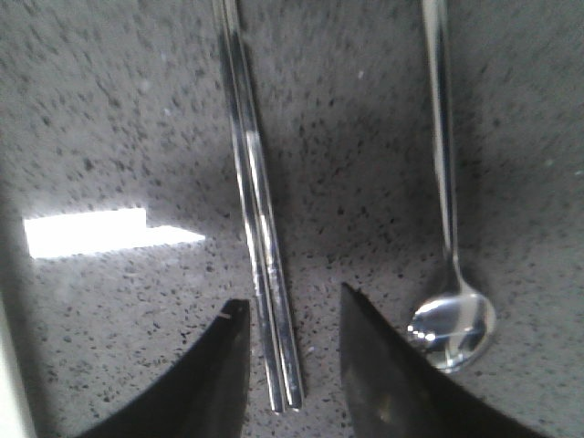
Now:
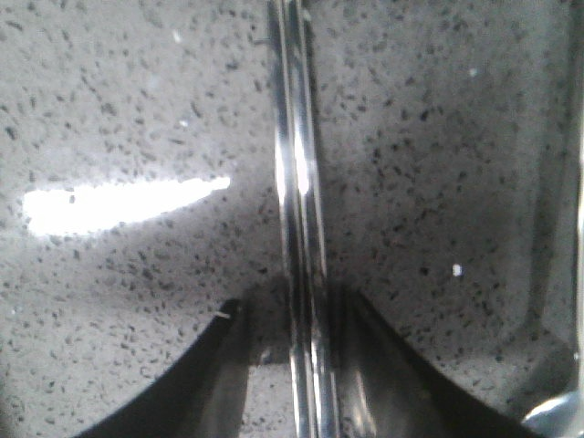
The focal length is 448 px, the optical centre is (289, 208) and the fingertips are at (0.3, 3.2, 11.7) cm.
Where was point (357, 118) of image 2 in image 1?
[286, 106]
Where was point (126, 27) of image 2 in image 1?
[127, 49]
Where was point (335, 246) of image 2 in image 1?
[277, 196]
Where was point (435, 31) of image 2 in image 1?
[334, 47]
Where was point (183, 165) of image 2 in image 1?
[167, 140]
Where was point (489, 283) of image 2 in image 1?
[387, 219]
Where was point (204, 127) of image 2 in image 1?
[181, 114]
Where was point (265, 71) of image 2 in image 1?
[222, 75]
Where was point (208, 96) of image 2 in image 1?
[184, 93]
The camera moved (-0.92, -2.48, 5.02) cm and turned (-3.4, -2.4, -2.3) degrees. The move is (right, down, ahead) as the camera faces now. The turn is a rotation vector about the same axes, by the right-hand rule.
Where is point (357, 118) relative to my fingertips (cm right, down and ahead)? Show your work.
Same point in image 1: (286, 106)
Lens distortion: small
With the camera's turn undone = (286, 106) rotated by (3.4, 2.4, 2.3) degrees = (310, 78)
Parallax in x = 310 − 357 = -47 px
Pixels from centre = 310 − 289 = 21 px
Depth = (focal length × move right − pixels from centre × move ahead) / parallax = (448 × (-0.92) − 21 × 5.02) / (-47) = (-412.16 − 105.42) / (-47) = -517.58 / (-47) = 11.0 cm
Right of the camera = (x − centre x) × depth / focal length = (357 − 289) × 11.0 / 448 = 1.7 cm
Down from the camera = (y − centre y) × depth / focal length = (118 − 208) × 11.0 / 448 = -2.2 cm
From the fingertips = (right, down, depth) − fingertips = (1.7, -2.2, 11.0) − (0.3, 3.2, 11.7) = (1.4, -5.4, -0.7) cm
Would closing now pinch that exact spot? no
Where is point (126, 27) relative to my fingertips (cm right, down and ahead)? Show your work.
Same point in image 1: (127, 49)
Lens distortion: small
With the camera's turn undone = (127, 49) rotated by (3.4, 2.4, 2.3) degrees = (151, 15)
Parallax in x = 151 − 126 = 25 px
Pixels from centre = 151 − 289 = -138 px
Depth = (focal length × move right − pixels from centre × move ahead) / parallax = (448 × (-0.92) − (-138) × 5.02) / 25 = (-412.16 − (-692.76)) / 25 = 280.6 / 25 = 11.2 cm
Right of the camera = (x − centre x) × depth / focal length = (126 − 289) × 11.2 / 448 = -4.1 cm
Down from the camera = (y − centre y) × depth / focal length = (27 − 208) × 11.2 / 448 = -4.5 cm
From the fingertips = (right, down, depth) − fingertips = (-4.1, -4.5, 11.2) − (0.3, 3.2, 11.7) = (-4.4, -7.7, -0.5) cm
Would closing now pinch that exact spot? no
